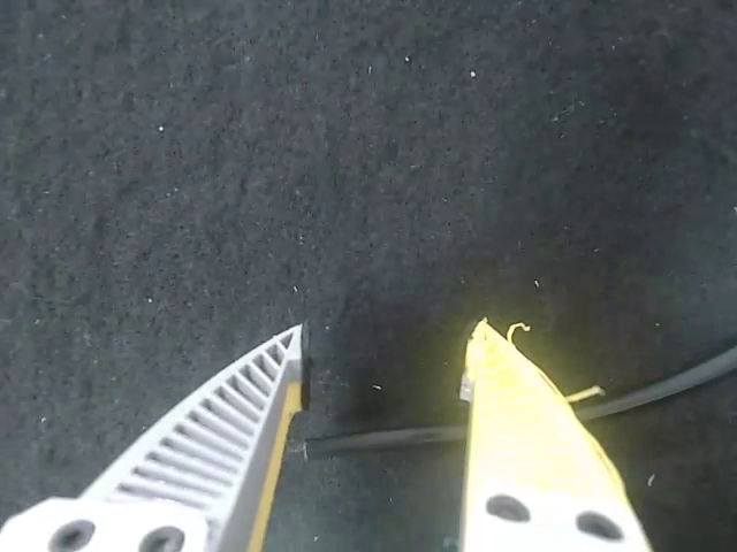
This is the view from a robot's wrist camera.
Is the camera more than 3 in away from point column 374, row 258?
Yes.
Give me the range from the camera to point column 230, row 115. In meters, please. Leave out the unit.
0.153
